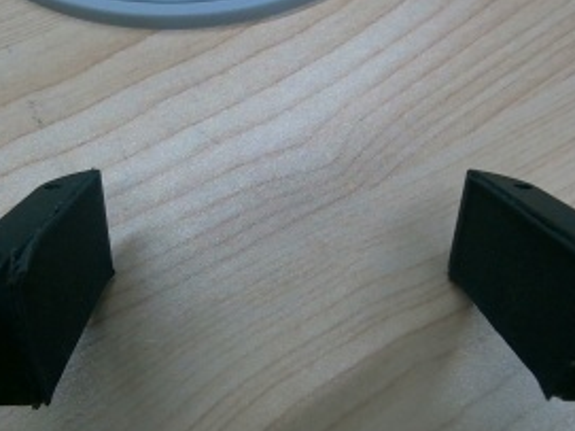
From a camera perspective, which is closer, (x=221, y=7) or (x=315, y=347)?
(x=315, y=347)

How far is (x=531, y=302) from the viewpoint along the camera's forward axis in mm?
77

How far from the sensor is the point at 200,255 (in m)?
0.10

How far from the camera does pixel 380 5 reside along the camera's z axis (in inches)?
5.42

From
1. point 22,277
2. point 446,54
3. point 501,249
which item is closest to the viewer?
point 22,277

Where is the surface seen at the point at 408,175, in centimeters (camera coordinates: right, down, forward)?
(2.9, -1.0, 11.5)

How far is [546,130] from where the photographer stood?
0.12 meters

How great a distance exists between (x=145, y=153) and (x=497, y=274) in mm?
82

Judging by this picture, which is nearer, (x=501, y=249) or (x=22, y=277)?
(x=22, y=277)

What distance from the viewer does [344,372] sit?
96 mm

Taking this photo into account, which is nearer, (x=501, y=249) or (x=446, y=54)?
(x=501, y=249)

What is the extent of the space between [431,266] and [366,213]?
0.062 ft

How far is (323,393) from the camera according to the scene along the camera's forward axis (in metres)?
0.09

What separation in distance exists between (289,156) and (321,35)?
1.61 inches

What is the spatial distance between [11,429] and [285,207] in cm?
7.3

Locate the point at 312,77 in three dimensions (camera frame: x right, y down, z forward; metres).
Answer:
(0.007, -0.037, 0.125)

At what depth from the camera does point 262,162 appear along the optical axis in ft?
0.37

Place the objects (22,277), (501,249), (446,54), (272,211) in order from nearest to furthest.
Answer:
(22,277), (501,249), (272,211), (446,54)

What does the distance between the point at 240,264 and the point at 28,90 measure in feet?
0.24

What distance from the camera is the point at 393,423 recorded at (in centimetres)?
9.3

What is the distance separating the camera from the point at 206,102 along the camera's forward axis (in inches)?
4.70

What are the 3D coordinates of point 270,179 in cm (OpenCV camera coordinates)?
(-0.4, -0.9, 11.2)

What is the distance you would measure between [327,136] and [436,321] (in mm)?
51
